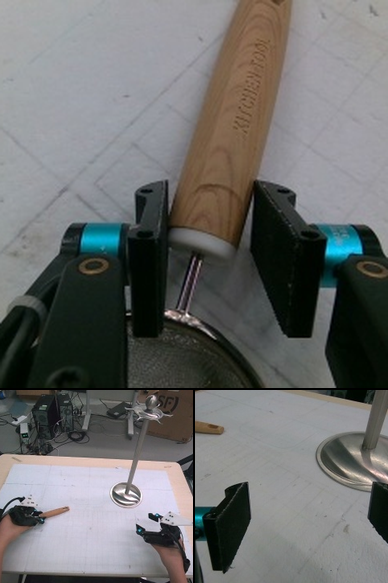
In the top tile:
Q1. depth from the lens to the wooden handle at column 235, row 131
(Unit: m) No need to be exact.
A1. Approximately 0.10m

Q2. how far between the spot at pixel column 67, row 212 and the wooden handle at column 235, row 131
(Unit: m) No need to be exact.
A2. Approximately 0.06m

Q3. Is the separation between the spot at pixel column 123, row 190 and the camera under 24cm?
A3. Yep

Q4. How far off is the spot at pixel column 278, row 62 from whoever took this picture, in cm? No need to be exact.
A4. Approximately 13cm

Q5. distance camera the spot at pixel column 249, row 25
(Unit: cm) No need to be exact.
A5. Approximately 13cm

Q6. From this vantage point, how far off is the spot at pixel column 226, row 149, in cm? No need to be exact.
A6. Approximately 9cm

